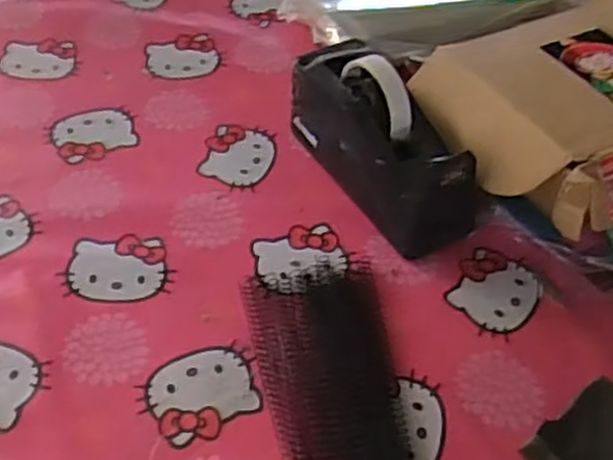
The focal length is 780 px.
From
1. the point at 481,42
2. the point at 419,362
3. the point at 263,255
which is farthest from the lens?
the point at 481,42

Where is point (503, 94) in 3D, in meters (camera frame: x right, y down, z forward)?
(0.179, -0.124, 0.710)

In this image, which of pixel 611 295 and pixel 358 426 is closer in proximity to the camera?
pixel 358 426

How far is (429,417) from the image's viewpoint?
0.58m

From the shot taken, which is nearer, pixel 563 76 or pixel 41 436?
pixel 41 436

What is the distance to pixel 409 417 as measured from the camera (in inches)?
22.83

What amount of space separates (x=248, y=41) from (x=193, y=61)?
72 millimetres

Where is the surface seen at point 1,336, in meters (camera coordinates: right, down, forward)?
(-0.238, 0.083, 0.617)

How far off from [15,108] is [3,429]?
36.6 cm

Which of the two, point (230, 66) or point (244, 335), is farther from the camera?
point (230, 66)

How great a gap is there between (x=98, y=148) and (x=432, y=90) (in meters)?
0.33

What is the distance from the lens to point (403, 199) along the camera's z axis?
0.66 m

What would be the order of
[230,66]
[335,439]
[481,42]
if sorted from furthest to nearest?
[230,66] > [481,42] > [335,439]

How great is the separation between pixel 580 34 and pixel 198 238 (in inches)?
17.14

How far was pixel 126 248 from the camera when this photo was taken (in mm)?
682

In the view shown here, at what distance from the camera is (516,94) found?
2.312 feet

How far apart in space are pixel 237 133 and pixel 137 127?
0.10 m

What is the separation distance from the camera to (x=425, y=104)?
733 mm

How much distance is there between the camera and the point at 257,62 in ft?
2.85

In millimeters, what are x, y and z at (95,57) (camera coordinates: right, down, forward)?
(-231, -188, 862)

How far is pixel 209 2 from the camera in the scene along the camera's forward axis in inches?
37.05

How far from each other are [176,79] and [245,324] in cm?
33.3

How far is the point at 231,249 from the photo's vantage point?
2.245 feet
